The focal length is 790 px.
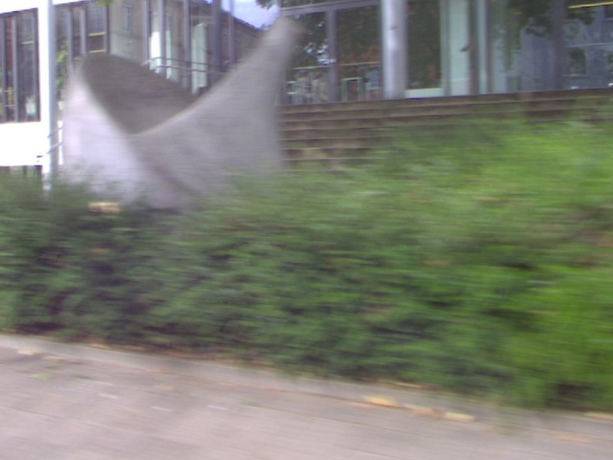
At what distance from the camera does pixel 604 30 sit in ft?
146

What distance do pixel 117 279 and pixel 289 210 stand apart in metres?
1.32

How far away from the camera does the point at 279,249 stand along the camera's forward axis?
4.71 metres

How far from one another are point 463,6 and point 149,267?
14.3 metres

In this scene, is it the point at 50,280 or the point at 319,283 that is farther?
the point at 50,280

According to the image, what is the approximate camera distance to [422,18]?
83.9ft

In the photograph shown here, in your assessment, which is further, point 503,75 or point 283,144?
point 503,75

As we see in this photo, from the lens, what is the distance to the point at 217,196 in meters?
5.67

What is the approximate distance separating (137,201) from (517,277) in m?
2.37

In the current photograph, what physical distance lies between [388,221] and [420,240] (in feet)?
0.67

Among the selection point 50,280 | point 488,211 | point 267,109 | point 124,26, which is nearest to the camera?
point 488,211

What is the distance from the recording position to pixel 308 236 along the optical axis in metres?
4.63

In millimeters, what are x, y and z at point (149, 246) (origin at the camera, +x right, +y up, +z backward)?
(-1013, -104, -5054)

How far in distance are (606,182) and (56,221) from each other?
349 centimetres

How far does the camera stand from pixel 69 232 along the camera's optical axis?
5224 millimetres

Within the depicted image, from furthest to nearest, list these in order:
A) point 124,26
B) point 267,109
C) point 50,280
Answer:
point 124,26 > point 267,109 > point 50,280

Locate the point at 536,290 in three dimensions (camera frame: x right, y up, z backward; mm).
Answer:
(1140, -286, -4406)

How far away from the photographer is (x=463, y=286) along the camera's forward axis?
14.2 ft

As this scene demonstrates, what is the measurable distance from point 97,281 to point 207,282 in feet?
2.69

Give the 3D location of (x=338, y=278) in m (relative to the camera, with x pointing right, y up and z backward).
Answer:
(0.16, -0.25, -4.52)

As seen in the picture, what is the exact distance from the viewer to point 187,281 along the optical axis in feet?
15.8

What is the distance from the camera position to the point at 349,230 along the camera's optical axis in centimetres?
446

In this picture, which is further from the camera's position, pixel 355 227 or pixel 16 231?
pixel 16 231
